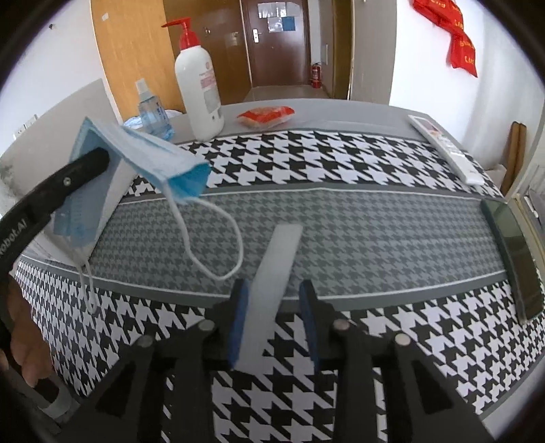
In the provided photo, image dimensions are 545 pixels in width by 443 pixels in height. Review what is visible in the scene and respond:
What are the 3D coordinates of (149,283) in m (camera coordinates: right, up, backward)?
(-0.102, -0.043, -0.147)

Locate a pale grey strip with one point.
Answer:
(278, 266)

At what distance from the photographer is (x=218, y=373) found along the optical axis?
0.345ft

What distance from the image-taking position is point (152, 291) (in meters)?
0.14

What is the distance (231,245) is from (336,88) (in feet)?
9.05

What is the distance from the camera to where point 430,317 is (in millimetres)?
109

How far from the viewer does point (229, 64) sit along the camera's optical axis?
71.06 inches

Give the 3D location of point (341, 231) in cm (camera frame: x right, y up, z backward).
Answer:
(5.5, 0.0, -16.1)

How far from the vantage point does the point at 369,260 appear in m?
0.14

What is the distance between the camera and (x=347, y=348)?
62 mm

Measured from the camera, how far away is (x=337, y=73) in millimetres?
1902

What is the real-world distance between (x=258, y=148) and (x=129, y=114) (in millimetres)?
1563

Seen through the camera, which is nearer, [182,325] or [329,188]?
[182,325]

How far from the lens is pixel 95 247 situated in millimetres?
177

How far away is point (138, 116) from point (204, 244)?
1581mm

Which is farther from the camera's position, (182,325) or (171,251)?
(171,251)

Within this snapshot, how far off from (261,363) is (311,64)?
152.44 inches

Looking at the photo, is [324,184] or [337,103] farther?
[337,103]

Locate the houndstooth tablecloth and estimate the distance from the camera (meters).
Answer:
(375, 218), 0.167 meters
